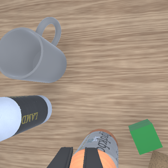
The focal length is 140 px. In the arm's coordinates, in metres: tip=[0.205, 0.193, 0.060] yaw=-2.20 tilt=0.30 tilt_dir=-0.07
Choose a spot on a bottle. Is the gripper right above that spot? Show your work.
Bottle: pixel (105, 154)
Going straight down, the gripper lands at: (102, 113)
Gap right in the image ≈ 0.012 m
Gap up in the image ≈ -0.030 m
Image right, in the arm's axes = (cos(yaw), sin(yaw)) = (cos(-2.20), sin(-2.20)) = (-0.589, -0.808)
Image up, in the arm's axes = (-sin(yaw), cos(yaw)) = (0.808, -0.589)
Move = gap right × image right + gap up × image up = 0.012 × (-0.589, -0.808) + (-0.030) × (0.808, -0.589) = (-0.031, 0.008) m
Goal = tip + move = (0.205, 0.193) + (-0.031, 0.008) = (0.174, 0.201) m
Distance to move = √((-0.031)² + 0.008²) = 0.032 m
Lined up (within 0.02 m)? 0.032 ≥ 0.02, so no
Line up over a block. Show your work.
Block: pixel (145, 136)
Going straight down, the gripper lands at: (102, 113)
Gap right in the image ≈ 0.063 m
Gap up in the image ≈ -0.024 m
Image right, in the arm's axes = (cos(yaw), sin(yaw)) = (cos(-2.20), sin(-2.20)) = (-0.589, -0.808)
Image up, in the arm's axes = (-sin(yaw), cos(yaw)) = (0.808, -0.589)
Move = gap right × image right + gap up × image up = 0.063 × (-0.589, -0.808) + (-0.024) × (0.808, -0.589) = (-0.056, -0.037) m
Goal = tip + move = (0.205, 0.193) + (-0.056, -0.037) = (0.149, 0.156) m
Distance to move = √((-0.056)² + (-0.037)²) = 0.067 m
Lined up already (within 0.02 m)? 0.067 ≥ 0.02, so no
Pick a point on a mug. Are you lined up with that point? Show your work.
Mug: pixel (27, 54)
Going straight down, the gripper lands at: (102, 113)
Gap right in the image ≈ -0.136 m
Gap up in the image ≈ 0.103 m
Image right, in the arm's axes = (cos(yaw), sin(yaw)) = (cos(-2.20), sin(-2.20)) = (-0.589, -0.808)
Image up, in the arm's axes = (-sin(yaw), cos(yaw)) = (0.808, -0.589)
Move = gap right × image right + gap up × image up = -0.136 × (-0.589, -0.808) + 0.103 × (0.808, -0.589) = (0.163, 0.049) m
Goal = tip + move = (0.205, 0.193) + (0.163, 0.049) = (0.368, 0.242) m
Distance to move = √(0.163² + 0.049²) = 0.170 m
Lined up (within 0.02 m)? 0.170 ≥ 0.02, so no
